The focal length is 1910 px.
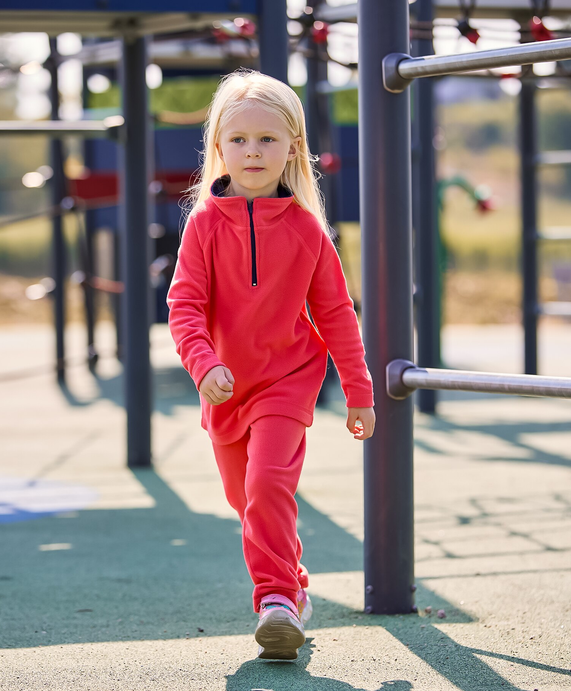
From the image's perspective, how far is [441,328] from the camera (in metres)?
12.6

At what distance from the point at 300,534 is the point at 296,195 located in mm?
2313

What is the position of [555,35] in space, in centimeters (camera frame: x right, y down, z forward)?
(127, -146, 899)

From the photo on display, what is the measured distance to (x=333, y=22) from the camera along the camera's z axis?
29.2 ft

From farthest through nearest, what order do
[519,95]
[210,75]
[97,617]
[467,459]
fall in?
[210,75]
[519,95]
[467,459]
[97,617]

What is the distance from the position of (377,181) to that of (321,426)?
6.50 metres

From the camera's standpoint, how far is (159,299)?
61.4 ft

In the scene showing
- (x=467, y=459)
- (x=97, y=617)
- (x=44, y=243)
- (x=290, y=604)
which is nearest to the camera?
(x=290, y=604)

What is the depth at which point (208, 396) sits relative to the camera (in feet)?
11.6

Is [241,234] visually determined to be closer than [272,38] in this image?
Yes

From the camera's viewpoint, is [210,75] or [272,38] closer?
[272,38]

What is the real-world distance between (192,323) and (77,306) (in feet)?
130

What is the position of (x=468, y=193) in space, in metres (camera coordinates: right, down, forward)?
(1.57, -1.30, 16.39)

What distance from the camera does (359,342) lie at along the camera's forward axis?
3906 mm

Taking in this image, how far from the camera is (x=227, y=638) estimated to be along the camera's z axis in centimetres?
409

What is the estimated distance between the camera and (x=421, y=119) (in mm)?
11531

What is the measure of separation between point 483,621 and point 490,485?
10.6 ft

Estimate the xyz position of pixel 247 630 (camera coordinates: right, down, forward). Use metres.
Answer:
(-0.08, 0.63, 4.21)

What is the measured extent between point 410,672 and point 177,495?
3.74m

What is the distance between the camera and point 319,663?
375 cm

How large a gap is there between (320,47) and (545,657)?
9160mm

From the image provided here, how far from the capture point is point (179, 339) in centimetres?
368
